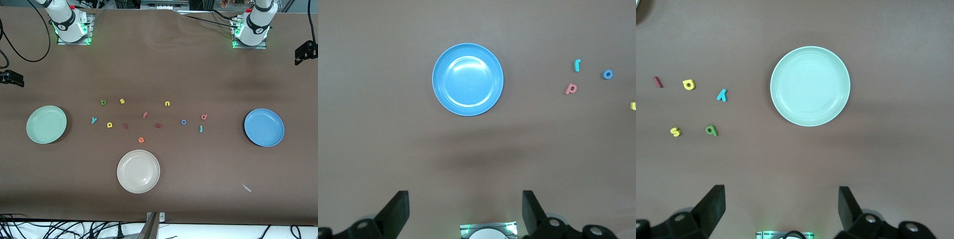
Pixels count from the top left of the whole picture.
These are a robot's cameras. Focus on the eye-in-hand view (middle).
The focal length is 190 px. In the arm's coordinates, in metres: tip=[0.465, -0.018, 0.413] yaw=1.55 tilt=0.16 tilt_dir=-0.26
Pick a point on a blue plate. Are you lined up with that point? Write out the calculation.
Blue plate: pixel (467, 80)
Spot straight below the gripper: (480, 109)
Offset right in the picture ~ -0.034 m
Offset up in the picture ~ 0.082 m
Picture right, in the arm's axes = (cos(yaw), sin(yaw)) = (cos(1.55), sin(1.55)) = (0.021, 1.000)
Picture up, in the arm's axes = (-sin(yaw), cos(yaw)) = (-1.000, 0.021)
Move = offset right * picture right + offset up * picture up = -0.034 * (0.021, 1.000) + 0.082 * (-1.000, 0.021) = (-0.083, -0.032) m
New position = tip + move = (0.465, -0.018) + (-0.083, -0.032) = (0.382, -0.050) m
Distance to move = sqrt((-0.083)**2 + (-0.032)**2) = 0.089 m
Lined up (within 0.02 m)? 0.089 >= 0.02, so no
